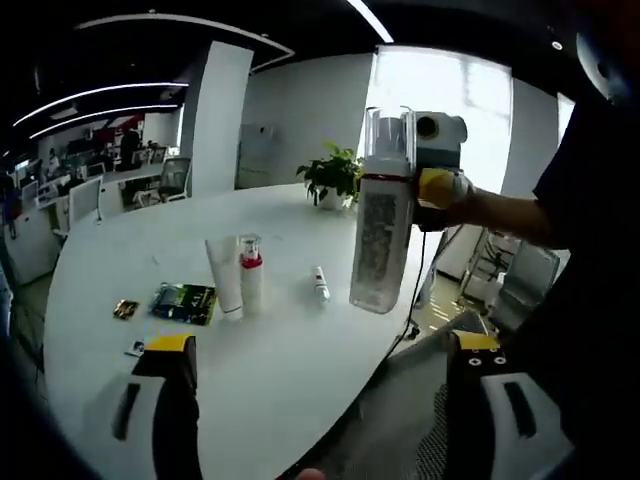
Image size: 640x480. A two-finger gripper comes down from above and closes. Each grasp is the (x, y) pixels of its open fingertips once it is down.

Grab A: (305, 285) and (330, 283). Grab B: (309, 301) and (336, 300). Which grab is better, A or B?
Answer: A

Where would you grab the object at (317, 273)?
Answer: [[307, 288], [330, 288]]

